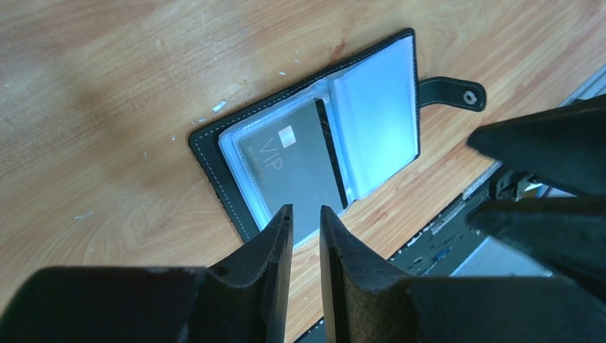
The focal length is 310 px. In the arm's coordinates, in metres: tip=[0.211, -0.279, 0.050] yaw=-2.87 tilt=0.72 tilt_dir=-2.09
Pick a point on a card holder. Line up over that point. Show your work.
Card holder: pixel (306, 150)
Spot straight below the gripper: (272, 183)
Offset right in the image ~ 0.021 m
Offset up in the image ~ 0.017 m
Image right, in the arm's axes = (cos(yaw), sin(yaw)) = (cos(-2.87), sin(-2.87)) = (-0.963, -0.268)
Image up, in the arm's axes = (-sin(yaw), cos(yaw)) = (0.268, -0.963)
Move = offset right * image right + offset up * image up = 0.021 * (-0.963, -0.268) + 0.017 * (0.268, -0.963) = (-0.016, -0.022) m
Goal = tip + move = (0.211, -0.279) + (-0.016, -0.022) = (0.195, -0.301) m
Length of the move = sqrt((-0.016)**2 + (-0.022)**2) = 0.027 m
Lined up before the move (within 0.02 m)? 0.027 >= 0.02, so no
